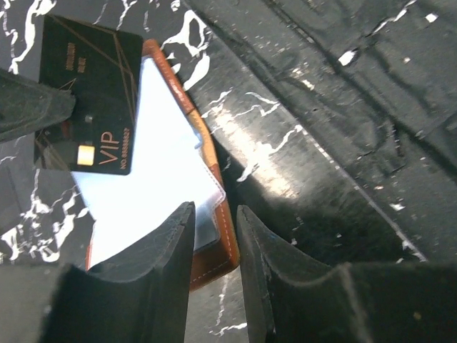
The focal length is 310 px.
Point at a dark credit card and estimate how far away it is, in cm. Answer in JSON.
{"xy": [91, 53], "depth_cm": 17.5}
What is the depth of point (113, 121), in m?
0.184
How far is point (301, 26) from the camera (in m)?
0.164
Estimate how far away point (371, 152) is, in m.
0.153
